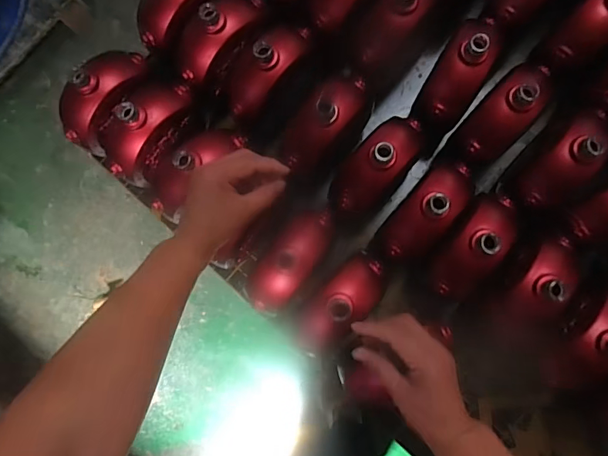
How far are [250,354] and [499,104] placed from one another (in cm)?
82.6

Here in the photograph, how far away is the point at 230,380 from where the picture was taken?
3.574 ft

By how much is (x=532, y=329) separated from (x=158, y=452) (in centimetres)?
94.5

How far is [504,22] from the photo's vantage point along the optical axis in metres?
0.517

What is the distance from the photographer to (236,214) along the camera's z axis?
431 mm

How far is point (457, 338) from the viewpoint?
0.576m

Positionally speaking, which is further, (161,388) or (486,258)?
(161,388)

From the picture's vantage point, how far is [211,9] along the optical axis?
0.479 m

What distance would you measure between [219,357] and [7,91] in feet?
3.145

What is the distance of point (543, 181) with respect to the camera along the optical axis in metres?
0.481

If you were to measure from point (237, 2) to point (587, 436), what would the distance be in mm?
697

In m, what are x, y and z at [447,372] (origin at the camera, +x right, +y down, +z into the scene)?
(0.135, 0.136, 0.401)

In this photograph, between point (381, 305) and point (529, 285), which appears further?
point (381, 305)

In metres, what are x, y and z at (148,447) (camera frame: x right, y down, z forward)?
(-0.383, 0.540, 1.054)

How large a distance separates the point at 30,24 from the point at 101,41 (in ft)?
0.580

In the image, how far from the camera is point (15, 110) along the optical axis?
46.77 inches

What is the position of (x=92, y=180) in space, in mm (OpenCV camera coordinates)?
(-561, -127, 1133)

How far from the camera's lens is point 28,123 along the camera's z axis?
1182mm

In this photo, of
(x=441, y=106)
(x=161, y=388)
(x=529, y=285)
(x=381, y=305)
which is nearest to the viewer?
(x=529, y=285)

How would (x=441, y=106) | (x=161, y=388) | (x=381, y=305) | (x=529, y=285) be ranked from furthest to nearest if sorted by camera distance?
(x=161, y=388), (x=381, y=305), (x=441, y=106), (x=529, y=285)

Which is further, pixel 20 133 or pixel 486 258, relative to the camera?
pixel 20 133

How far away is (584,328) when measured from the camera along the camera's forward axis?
0.453 meters

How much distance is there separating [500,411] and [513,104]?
14.98 inches
